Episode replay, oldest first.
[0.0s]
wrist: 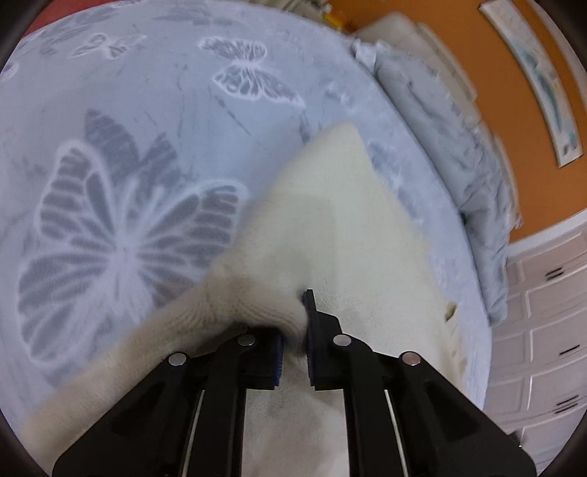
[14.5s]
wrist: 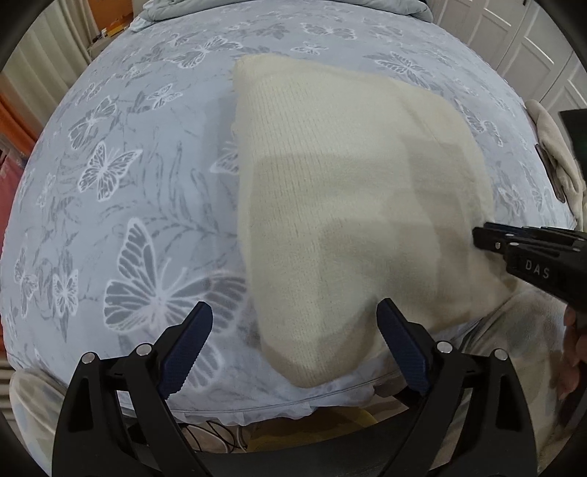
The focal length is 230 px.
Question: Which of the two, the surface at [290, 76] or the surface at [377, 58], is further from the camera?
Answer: the surface at [377, 58]

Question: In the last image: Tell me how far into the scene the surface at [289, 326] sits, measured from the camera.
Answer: 11.1 centimetres

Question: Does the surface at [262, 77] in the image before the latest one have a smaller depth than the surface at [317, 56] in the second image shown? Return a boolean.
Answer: true

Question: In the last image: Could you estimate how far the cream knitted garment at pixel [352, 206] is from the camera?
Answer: 12.6 centimetres

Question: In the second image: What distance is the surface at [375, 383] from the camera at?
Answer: 16.0 centimetres

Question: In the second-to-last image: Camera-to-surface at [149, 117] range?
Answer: 9.8 centimetres

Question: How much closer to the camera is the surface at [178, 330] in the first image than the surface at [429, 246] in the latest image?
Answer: 5.9 centimetres

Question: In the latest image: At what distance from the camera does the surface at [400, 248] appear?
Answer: 12.8 centimetres

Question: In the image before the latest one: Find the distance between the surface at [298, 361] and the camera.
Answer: 10.0 centimetres

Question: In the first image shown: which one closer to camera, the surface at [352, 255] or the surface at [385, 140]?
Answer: the surface at [352, 255]

